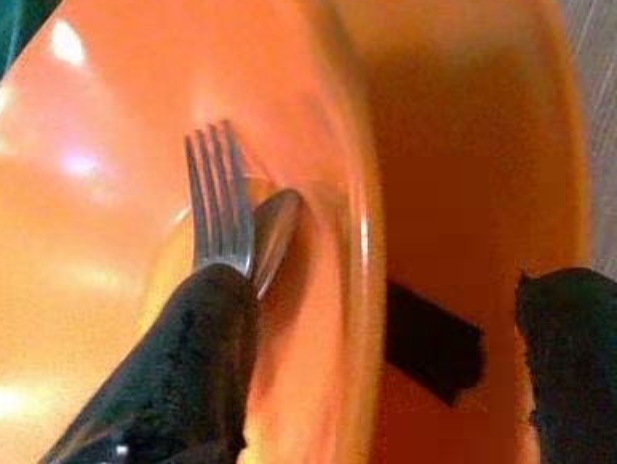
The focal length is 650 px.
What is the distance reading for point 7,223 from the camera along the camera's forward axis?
8.57 inches

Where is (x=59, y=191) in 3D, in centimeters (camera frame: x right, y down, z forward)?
(-8.0, -1.3, 21.3)

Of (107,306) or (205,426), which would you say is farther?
(107,306)

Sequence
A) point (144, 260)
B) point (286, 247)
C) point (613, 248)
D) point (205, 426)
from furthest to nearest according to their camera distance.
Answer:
point (144, 260), point (286, 247), point (613, 248), point (205, 426)

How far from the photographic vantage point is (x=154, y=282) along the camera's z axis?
0.210m

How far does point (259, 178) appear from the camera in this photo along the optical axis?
0.182 m

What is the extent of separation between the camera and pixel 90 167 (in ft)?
0.679

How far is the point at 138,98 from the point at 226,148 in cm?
3.0

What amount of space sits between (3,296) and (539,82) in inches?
7.13

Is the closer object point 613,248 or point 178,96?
point 613,248

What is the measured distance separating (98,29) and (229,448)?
0.142m

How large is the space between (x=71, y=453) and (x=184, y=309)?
0.024m

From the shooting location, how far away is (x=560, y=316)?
0.084 m

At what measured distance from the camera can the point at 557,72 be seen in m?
0.126

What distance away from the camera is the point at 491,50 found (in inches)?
5.32

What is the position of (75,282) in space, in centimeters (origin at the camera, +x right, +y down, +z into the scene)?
(-7.7, 1.7, 21.9)

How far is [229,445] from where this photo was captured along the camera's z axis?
75mm

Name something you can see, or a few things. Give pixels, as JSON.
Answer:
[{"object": "orange plate", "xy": [489, 250]}]
